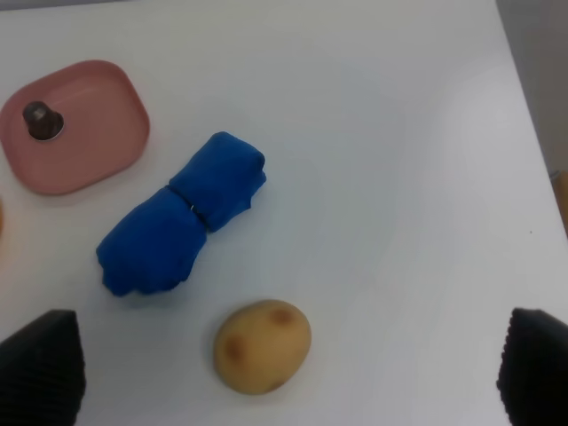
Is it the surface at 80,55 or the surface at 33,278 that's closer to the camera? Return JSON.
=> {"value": "surface at 33,278"}
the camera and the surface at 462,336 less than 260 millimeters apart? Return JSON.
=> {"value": false}
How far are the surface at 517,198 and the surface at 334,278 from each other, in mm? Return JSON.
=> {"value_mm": 183}
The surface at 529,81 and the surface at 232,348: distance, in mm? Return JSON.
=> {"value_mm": 448}
